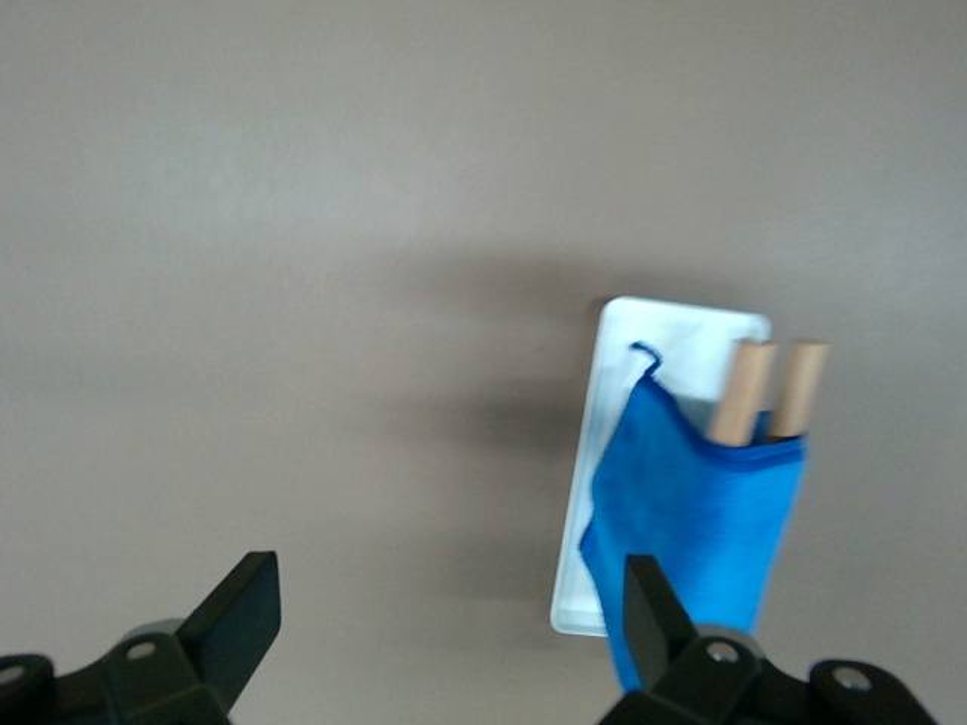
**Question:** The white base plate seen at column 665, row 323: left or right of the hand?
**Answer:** right

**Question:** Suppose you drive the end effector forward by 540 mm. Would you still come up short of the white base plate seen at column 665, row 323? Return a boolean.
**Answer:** false

